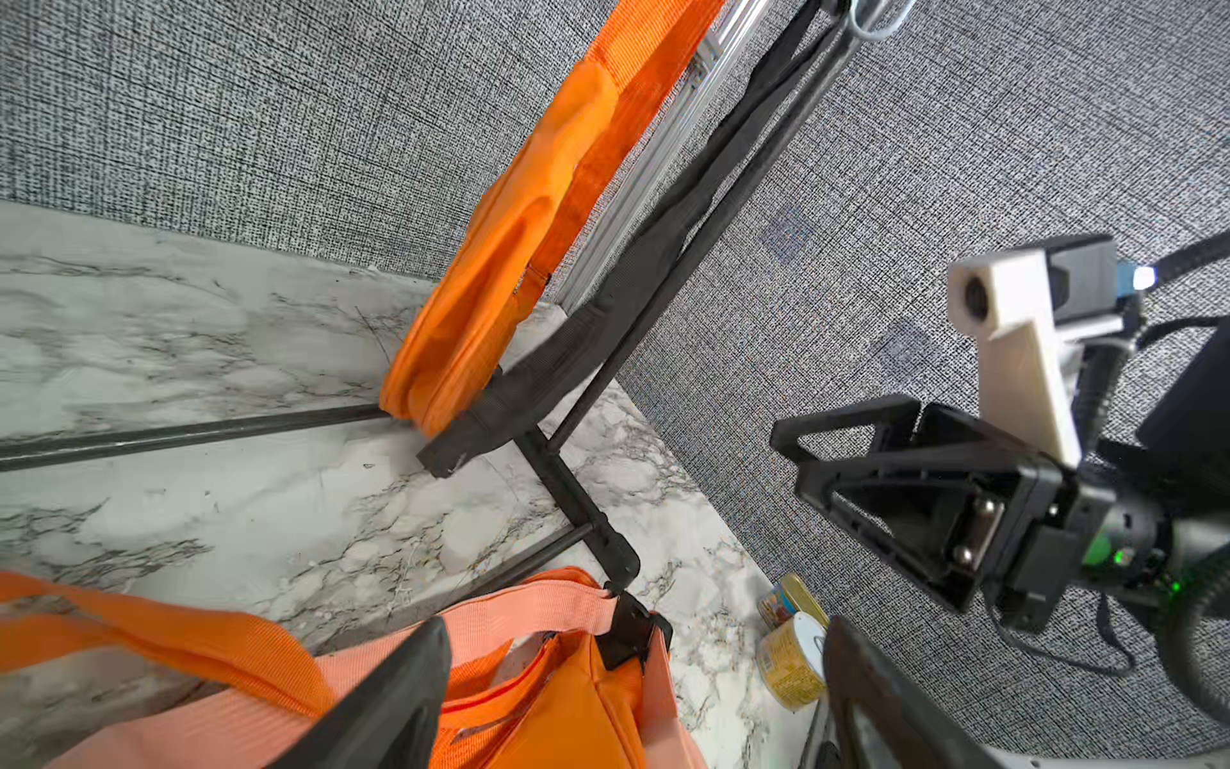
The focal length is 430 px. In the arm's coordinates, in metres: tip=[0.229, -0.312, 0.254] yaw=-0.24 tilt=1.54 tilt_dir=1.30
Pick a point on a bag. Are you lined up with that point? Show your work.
Bag: pixel (570, 714)
Where the gripper would land if it went straight down: below the picture
Offset right in the picture ≈ 0.096 m
Offset up in the picture ≈ 0.087 m
Picture right, in the arm's axes = (cos(yaw), sin(yaw)) = (cos(-0.24), sin(-0.24)) = (0.971, -0.238)
Picture up, in the arm's axes = (-sin(yaw), cos(yaw)) = (0.238, 0.971)
Move = offset right · picture right + offset up · picture up = 0.096 · (0.971, -0.238) + 0.087 · (0.238, 0.971) = (0.114, 0.062) m
Goal = tip + move = (0.229, -0.312) + (0.114, 0.062) = (0.343, -0.250) m
Distance to move = √(0.114² + 0.062²) = 0.130 m
Lined up (within 0.02 m)? 0.130 ≥ 0.02, so no
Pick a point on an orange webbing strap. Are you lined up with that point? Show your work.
Orange webbing strap: pixel (535, 206)
Where the gripper would land if it went straight down: below the picture
Offset right in the picture ≈ -0.076 m
Offset up in the picture ≈ 0.214 m
Picture right, in the arm's axes = (cos(yaw), sin(yaw)) = (cos(-0.24), sin(-0.24)) = (0.971, -0.238)
Picture up, in the arm's axes = (-sin(yaw), cos(yaw)) = (0.238, 0.971)
Move = offset right · picture right + offset up · picture up = -0.076 · (0.971, -0.238) + 0.214 · (0.238, 0.971) = (-0.023, 0.226) m
Goal = tip + move = (0.229, -0.312) + (-0.023, 0.226) = (0.206, -0.086) m
Distance to move = √((-0.023)² + 0.226²) = 0.227 m
Lined up (within 0.02 m)? 0.227 ≥ 0.02, so no
